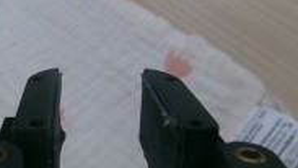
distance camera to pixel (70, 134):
179 mm.
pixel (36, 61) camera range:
204 mm.
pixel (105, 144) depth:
177 mm.
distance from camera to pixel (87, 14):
227 mm.
